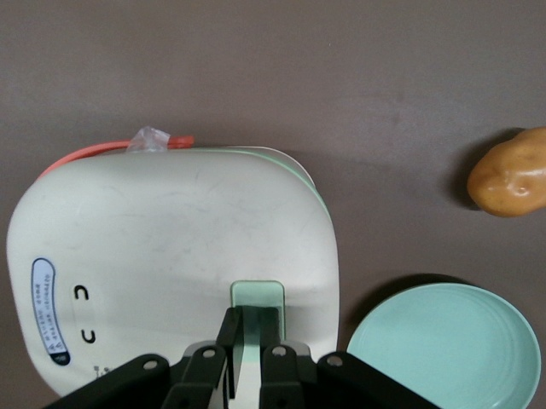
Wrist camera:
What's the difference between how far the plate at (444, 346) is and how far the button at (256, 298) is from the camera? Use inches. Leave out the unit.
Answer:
7.5
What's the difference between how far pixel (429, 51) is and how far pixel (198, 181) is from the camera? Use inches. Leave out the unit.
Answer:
5.7
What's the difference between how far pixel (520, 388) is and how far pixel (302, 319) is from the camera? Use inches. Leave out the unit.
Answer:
6.9
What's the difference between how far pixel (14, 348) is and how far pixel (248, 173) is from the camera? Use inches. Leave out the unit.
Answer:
9.7
